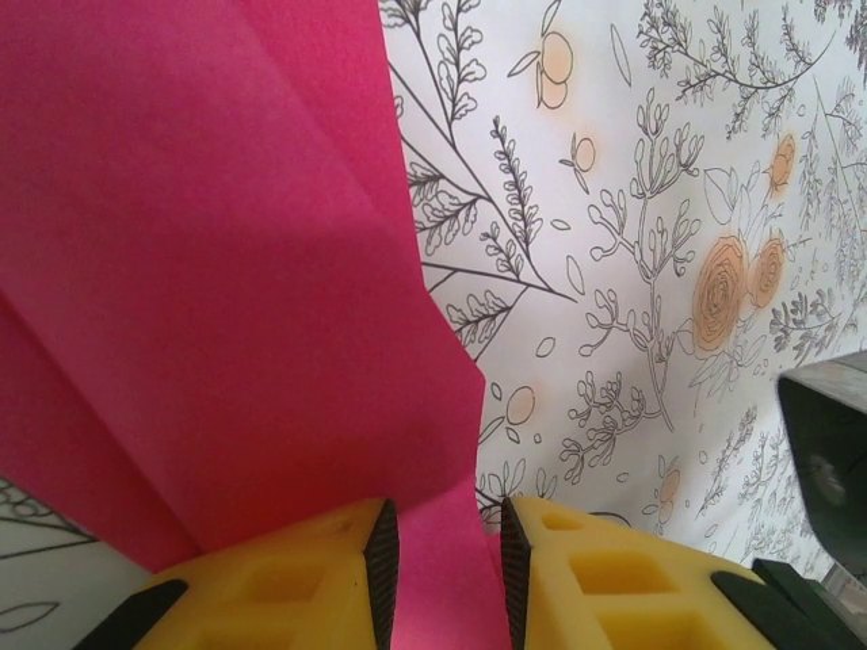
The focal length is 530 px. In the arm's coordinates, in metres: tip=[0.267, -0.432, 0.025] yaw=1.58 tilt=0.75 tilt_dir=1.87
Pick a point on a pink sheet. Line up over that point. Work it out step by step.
Pink sheet: at (221, 312)
Where the gripper would land: (425, 504)
Offset right in the image ~ -0.034 m
Offset up in the image ~ 0.042 m
Image right, in the arm's axes = (cos(yaw), sin(yaw)) = (cos(1.58), sin(1.58)) = (-0.009, 1.000)
Image up, in the arm's axes = (-sin(yaw), cos(yaw)) = (-1.000, -0.009)
Move = offset right * image right + offset up * image up = -0.034 * (-0.009, 1.000) + 0.042 * (-1.000, -0.009) = (-0.042, -0.034) m
Target = tip + move = (0.267, -0.432) + (-0.042, -0.034) = (0.225, -0.466) m
Distance to move = sqrt((-0.042)**2 + (-0.034)**2) = 0.054 m
Lined up to begin with (within 0.02 m)? 0.054 >= 0.02, so no
